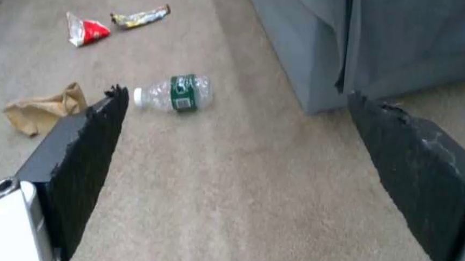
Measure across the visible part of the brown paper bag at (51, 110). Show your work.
Real size ≈ 17.7 cm
Edge pixels: (11, 124), (84, 99)
Size in pixels = √((84 − 11)² + (124 − 99)²) = 77 px
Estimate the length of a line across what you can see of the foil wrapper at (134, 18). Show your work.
Real size ≈ 18.8 cm
Edge pixels: (113, 22), (169, 13)
Size in pixels = √((169 − 113)² + (22 − 13)²) = 57 px
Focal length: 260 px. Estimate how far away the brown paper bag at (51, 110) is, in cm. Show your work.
Distance = focal length × real size / size in pixels = 260 × 17.7 / 77 = 59.8 cm
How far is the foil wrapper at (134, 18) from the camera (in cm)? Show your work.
Distance = focal length × real size / size in pixels = 260 × 18.8 / 57 = 85.8 cm
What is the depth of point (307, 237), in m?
0.404
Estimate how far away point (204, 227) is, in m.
0.432
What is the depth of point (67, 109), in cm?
60.5
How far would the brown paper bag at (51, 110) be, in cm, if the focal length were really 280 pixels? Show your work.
Distance = focal length × real size / size in pixels = 280 × 17.7 / 77 = 64.4 cm
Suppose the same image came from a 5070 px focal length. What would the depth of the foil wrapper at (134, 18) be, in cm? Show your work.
Distance = focal length × real size / size in pixels = 5070 × 18.8 / 57 = 1672.2 cm
